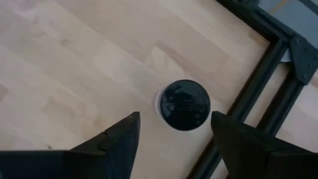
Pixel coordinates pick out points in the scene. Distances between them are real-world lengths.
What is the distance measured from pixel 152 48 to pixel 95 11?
0.347 ft

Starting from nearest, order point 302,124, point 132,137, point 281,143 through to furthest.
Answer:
1. point 281,143
2. point 132,137
3. point 302,124

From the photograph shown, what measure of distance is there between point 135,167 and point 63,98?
0.145m

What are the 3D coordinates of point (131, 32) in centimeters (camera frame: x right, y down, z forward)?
(-4.3, -9.0, 25.2)

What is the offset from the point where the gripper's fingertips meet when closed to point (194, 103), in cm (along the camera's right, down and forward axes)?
(2.0, -0.7, 3.2)

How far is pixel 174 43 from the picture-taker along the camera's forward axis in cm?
25.8

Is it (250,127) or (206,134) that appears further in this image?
(206,134)

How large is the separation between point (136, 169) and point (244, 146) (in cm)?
20.3

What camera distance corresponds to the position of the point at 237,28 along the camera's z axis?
27.2cm

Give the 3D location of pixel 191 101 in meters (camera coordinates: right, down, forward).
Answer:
(0.027, 0.010, 0.141)

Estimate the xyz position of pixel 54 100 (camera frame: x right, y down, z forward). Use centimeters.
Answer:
(-15.1, 1.5, 23.2)

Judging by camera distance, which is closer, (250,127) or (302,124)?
(250,127)

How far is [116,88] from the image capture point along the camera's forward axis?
24.3cm

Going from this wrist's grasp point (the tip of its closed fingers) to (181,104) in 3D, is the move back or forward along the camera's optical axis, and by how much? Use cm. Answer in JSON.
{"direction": "forward", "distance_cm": 3.1}

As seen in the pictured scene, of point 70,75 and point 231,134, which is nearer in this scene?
point 231,134

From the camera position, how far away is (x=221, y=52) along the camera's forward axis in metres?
0.266

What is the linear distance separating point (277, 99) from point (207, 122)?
120 millimetres

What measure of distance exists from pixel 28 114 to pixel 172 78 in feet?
0.701

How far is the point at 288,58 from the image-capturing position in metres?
0.259

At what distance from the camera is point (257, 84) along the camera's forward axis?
25.4 cm

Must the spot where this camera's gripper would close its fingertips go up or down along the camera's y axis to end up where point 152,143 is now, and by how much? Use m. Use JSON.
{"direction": "down", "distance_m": 0.062}

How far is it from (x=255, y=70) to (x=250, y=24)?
76 millimetres

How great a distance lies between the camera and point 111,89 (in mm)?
242

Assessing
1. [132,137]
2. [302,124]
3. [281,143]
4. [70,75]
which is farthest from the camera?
[302,124]

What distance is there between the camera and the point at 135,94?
0.806 ft

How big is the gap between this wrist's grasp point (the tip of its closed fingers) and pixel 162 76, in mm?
149

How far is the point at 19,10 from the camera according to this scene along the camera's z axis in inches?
9.24
